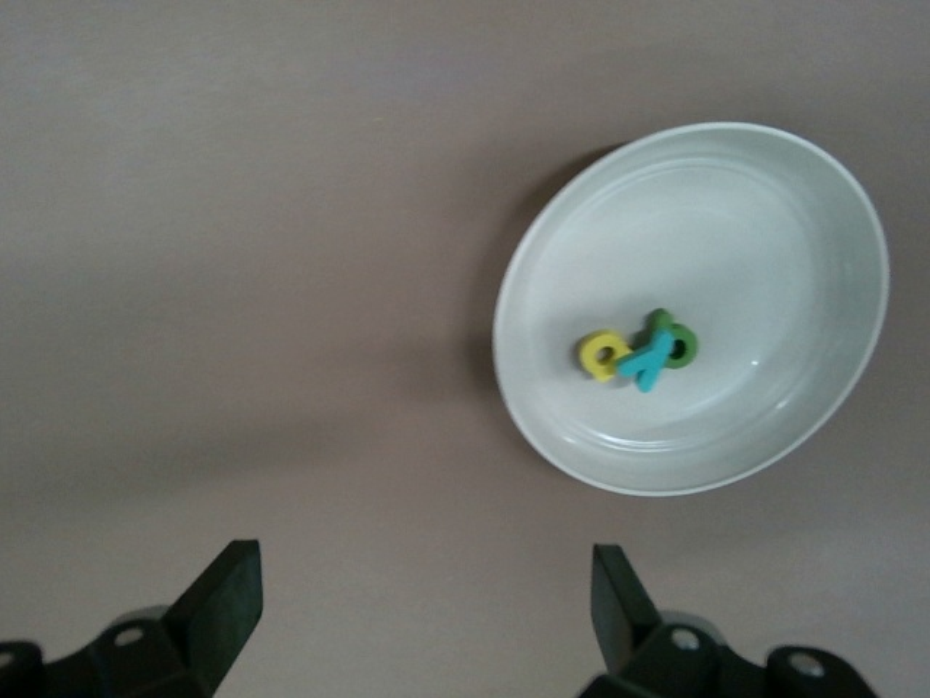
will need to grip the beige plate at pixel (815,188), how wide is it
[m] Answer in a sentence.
The true width of the beige plate at pixel (815,188) is 0.198 meters.
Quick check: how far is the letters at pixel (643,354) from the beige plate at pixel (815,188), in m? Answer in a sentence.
Going straight from the letters at pixel (643,354) to the beige plate at pixel (815,188) covers 0.112 meters.
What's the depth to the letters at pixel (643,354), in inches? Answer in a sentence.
From where the picture was taken, the letters at pixel (643,354) is about 11.5 inches away.
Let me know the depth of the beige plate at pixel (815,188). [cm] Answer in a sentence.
In camera coordinates, the beige plate at pixel (815,188) has a depth of 26.5 centimeters.
